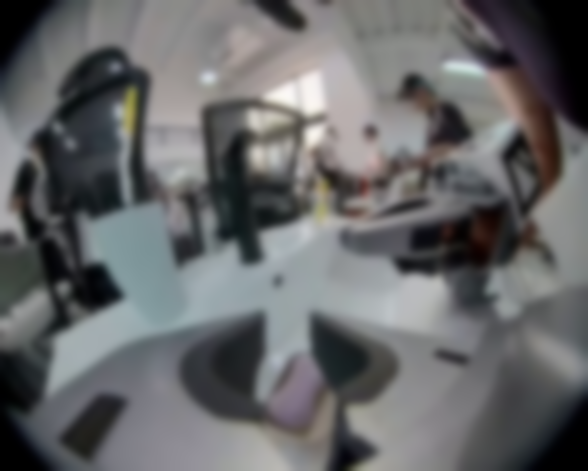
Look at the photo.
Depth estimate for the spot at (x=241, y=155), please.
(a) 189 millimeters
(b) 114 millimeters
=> (a)
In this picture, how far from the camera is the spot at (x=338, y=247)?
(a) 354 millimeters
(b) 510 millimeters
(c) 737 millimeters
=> (a)
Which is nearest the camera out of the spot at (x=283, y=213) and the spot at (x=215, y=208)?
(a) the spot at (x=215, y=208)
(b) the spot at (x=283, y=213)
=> (a)
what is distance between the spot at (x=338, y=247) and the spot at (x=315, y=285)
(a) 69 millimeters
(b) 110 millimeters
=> (b)
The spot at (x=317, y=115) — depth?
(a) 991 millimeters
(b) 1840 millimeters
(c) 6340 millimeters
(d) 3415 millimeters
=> (d)
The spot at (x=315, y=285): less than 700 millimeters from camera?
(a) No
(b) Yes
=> (b)
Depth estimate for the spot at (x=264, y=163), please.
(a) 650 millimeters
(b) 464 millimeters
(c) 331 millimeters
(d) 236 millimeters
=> (a)
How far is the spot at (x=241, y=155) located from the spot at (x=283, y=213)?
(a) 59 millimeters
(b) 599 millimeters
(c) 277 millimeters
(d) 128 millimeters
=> (b)
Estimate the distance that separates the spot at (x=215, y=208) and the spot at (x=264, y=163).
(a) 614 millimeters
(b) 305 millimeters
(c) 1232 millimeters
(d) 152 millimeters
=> (b)
